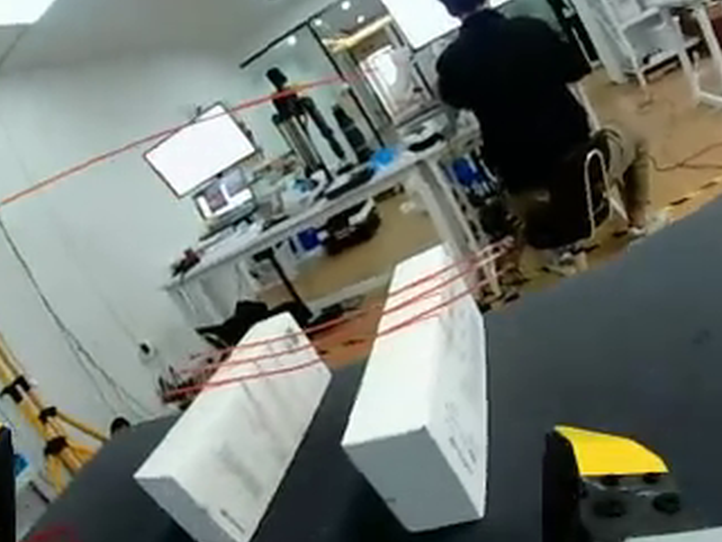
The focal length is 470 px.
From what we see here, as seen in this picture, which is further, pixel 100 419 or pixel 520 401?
pixel 100 419

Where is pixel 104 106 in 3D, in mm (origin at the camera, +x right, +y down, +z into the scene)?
(-2111, -1364, 3364)

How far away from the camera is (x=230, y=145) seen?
251.4 cm

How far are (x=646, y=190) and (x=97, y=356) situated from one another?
2994 millimetres

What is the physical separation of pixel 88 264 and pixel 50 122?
3.765 ft

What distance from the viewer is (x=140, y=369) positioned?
2.787m

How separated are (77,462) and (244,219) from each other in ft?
5.316

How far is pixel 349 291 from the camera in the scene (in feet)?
8.813

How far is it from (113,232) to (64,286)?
66.9 centimetres

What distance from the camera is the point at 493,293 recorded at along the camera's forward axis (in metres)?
2.164

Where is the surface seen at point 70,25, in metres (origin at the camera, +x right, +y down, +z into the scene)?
(-2.010, -1.740, 2.569)

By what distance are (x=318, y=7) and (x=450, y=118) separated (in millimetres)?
4557

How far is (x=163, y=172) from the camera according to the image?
2.608m

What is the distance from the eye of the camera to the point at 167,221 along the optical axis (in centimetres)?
359.9

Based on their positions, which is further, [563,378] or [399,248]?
[399,248]

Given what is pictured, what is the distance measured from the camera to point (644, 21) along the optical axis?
3360 mm

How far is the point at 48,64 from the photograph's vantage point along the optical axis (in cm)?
286.3

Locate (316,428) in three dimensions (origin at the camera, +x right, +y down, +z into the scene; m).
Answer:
(-0.047, 0.183, 0.529)

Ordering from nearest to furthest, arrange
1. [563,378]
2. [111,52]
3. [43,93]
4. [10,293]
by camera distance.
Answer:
1. [563,378]
2. [10,293]
3. [43,93]
4. [111,52]

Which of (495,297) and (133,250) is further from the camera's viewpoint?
(133,250)

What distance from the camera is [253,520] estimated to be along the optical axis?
0.410 m

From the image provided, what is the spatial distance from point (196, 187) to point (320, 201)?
1.012m

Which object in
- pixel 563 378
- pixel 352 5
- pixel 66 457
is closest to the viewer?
pixel 563 378
